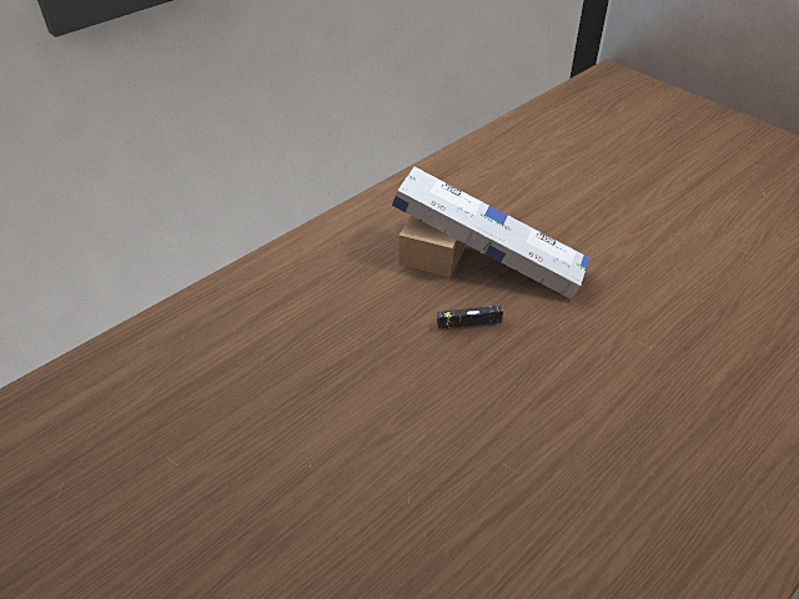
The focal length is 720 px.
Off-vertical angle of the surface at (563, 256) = 72°
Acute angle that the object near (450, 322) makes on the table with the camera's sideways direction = 8°
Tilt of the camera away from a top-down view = 46°
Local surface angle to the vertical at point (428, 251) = 0°
